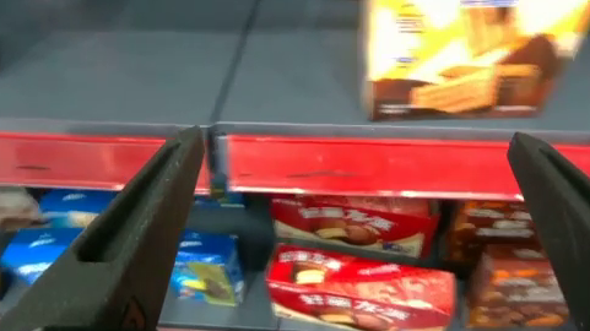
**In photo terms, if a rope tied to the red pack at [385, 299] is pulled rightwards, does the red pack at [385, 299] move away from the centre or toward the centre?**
away from the centre

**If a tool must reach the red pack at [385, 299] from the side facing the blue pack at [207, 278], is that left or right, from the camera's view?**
left

